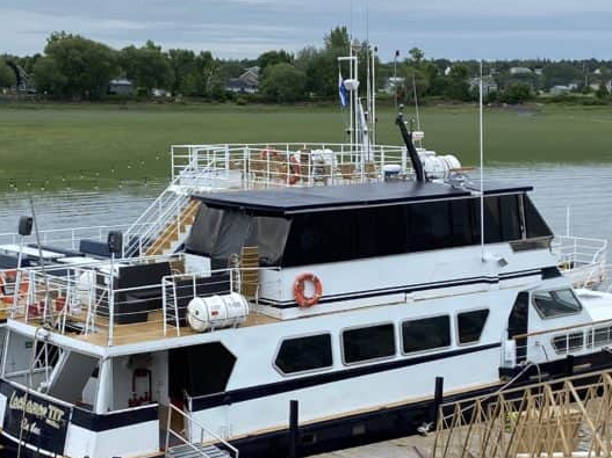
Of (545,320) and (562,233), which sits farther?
(562,233)

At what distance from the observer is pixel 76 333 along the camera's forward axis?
16.4 m

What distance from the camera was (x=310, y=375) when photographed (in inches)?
681

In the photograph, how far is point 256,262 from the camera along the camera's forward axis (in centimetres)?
1748

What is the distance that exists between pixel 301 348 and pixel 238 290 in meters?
1.25

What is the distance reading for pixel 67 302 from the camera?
1677cm

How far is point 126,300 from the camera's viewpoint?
1694 centimetres

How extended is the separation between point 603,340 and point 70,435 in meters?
9.84

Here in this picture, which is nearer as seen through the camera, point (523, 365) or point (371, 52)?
point (523, 365)

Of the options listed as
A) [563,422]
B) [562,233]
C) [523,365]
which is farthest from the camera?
[562,233]

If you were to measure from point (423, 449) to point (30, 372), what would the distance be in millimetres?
5874

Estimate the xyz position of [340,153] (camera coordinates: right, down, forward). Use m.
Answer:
(0.69, -1.48, 23.38)

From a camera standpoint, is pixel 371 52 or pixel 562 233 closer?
pixel 371 52

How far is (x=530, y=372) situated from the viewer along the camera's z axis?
64.1 ft

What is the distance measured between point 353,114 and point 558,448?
961cm

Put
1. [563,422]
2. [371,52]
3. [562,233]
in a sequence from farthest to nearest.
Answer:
1. [562,233]
2. [371,52]
3. [563,422]

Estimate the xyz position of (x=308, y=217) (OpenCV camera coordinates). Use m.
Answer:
(0.04, -0.17, 17.60)

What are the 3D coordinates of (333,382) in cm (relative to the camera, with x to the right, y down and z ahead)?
(42, 229, 1754)

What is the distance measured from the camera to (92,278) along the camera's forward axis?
17.0 m

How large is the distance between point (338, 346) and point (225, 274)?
2.00m

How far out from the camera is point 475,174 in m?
47.0

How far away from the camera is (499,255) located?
63.9ft

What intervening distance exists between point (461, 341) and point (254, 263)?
3809 millimetres
